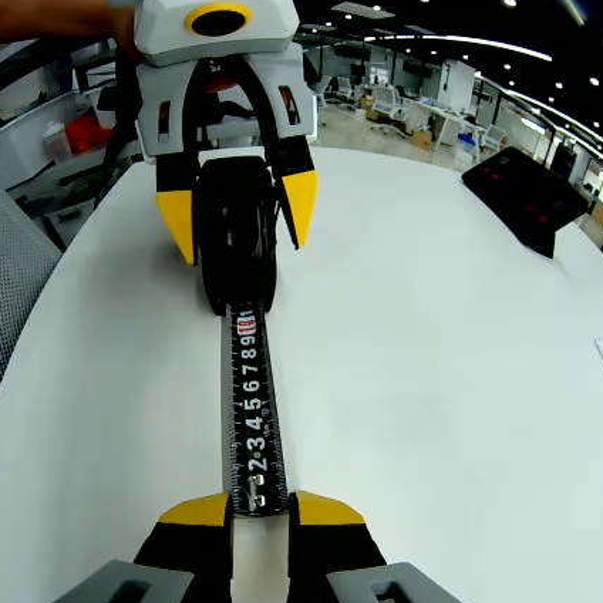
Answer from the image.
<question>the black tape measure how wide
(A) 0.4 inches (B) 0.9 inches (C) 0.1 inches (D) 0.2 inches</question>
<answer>B</answer>
